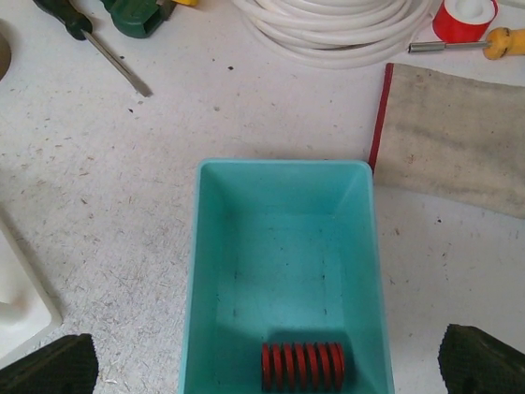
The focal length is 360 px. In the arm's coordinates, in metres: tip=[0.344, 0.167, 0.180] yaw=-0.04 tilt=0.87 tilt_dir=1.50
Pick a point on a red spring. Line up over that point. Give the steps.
Red spring: at (309, 364)
Going straight down, the gripper lands at: (254, 365)
Error right in the picture ≈ 0.034 m
Error up in the picture ≈ 0.000 m
Picture right, in the arm's axes = (cos(yaw), sin(yaw)) = (cos(-0.04), sin(-0.04)) = (0.999, -0.040)
Picture up, in the arm's axes = (-sin(yaw), cos(yaw)) = (0.040, 0.999)
Move = error right × picture right + error up × picture up = 0.034 × (0.999, -0.040) + 0.000 × (0.040, 0.999) = (0.034, -0.001) m
New position = tip + move = (0.344, 0.167) + (0.034, -0.001) = (0.378, 0.166) m
Length of the move = √(0.034² + (-0.001)²) = 0.034 m
Lined up to begin with (within 0.02 m)? 0.034 ≥ 0.02, so no
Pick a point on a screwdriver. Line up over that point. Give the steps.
Screwdriver: at (78, 23)
Going straight down, the gripper lands at: (254, 365)
Error right in the picture ≈ -0.170 m
Error up in the picture ≈ 0.300 m
Picture right, in the arm's axes = (cos(yaw), sin(yaw)) = (cos(-0.04), sin(-0.04)) = (0.999, -0.040)
Picture up, in the arm's axes = (-sin(yaw), cos(yaw)) = (0.040, 0.999)
Move = error right × picture right + error up × picture up = -0.170 × (0.999, -0.040) + 0.300 × (0.040, 0.999) = (-0.158, 0.306) m
New position = tip + move = (0.344, 0.167) + (-0.158, 0.306) = (0.186, 0.473) m
Length of the move = √((-0.158)² + 0.306²) = 0.344 m
Lined up to begin with (within 0.02 m)? 0.344 ≥ 0.02, so no
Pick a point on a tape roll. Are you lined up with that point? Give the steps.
Tape roll: at (462, 21)
Going straight down, the gripper lands at: (254, 365)
Error right in the picture ≈ 0.192 m
Error up in the picture ≈ 0.299 m
Picture right, in the arm's axes = (cos(yaw), sin(yaw)) = (cos(-0.04), sin(-0.04)) = (0.999, -0.040)
Picture up, in the arm's axes = (-sin(yaw), cos(yaw)) = (0.040, 0.999)
Move = error right × picture right + error up × picture up = 0.192 × (0.999, -0.040) + 0.299 × (0.040, 0.999) = (0.204, 0.291) m
New position = tip + move = (0.344, 0.167) + (0.204, 0.291) = (0.548, 0.458) m
Length of the move = √(0.204² + 0.291²) = 0.355 m
Lined up (within 0.02 m)? 0.355 ≥ 0.02, so no
